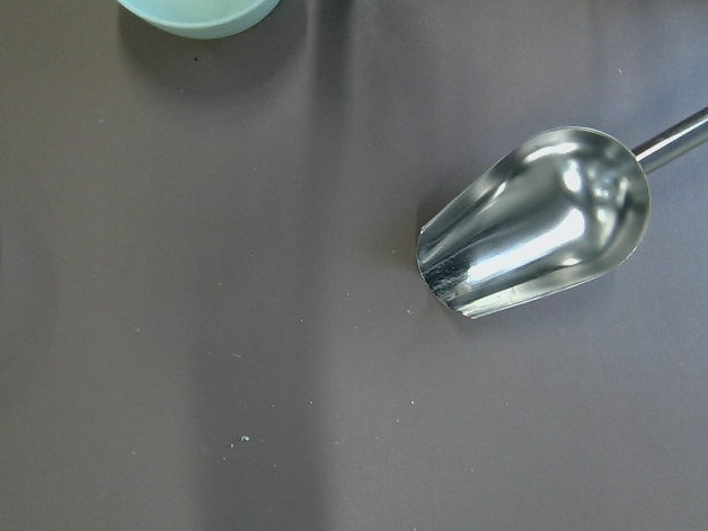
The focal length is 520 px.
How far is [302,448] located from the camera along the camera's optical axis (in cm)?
36.2

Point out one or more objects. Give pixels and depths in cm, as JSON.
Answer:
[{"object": "metal scoop", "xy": [537, 226], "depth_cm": 34.0}]

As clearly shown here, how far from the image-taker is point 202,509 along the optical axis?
362mm

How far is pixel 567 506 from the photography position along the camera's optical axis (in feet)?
1.169

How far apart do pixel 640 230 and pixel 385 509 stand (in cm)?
24.8

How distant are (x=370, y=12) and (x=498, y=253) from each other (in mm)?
193

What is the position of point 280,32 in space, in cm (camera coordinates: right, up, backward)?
(-5.3, 16.7, -37.2)

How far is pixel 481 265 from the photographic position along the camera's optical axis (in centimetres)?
34.7

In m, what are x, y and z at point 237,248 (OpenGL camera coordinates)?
(-0.082, 0.012, -0.367)

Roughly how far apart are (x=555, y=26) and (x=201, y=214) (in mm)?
284

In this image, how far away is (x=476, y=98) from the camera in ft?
1.203

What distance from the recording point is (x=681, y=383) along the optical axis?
35.7 centimetres

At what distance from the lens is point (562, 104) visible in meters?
0.365

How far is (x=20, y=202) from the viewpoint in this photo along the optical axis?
1.221ft

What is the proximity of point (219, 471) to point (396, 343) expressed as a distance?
5.97 inches
